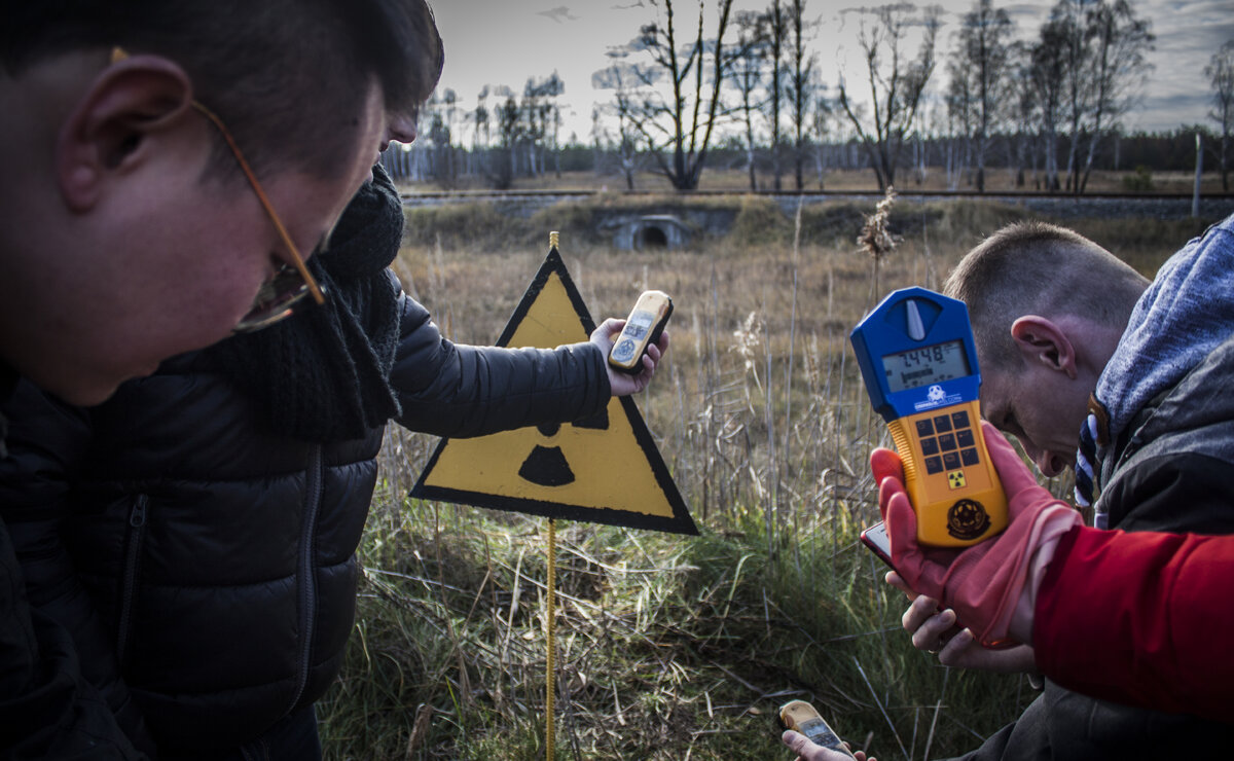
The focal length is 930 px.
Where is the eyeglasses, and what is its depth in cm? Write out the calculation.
Pixel: (286, 277)
Edges: (121, 49), (294, 311)
Span in the image = sqrt((294 - 121)^2 + (311 - 49)^2) = 314 px
Real span ≈ 14.6 cm
Depth = focal length * real span / span in the image = 930 * 14.6 / 314 = 43.2 cm
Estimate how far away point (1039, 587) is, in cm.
48.2
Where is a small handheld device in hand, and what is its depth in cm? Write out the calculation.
Pixel: (933, 413)
Edges: (899, 290), (970, 544)
Span in the image = sqrt((970 - 899)^2 + (544 - 290)^2) = 264 px
Real span ≈ 15.4 cm
Depth = focal length * real span / span in the image = 930 * 15.4 / 264 = 54.2 cm
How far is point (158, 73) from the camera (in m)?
0.34
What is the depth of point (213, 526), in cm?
54.7
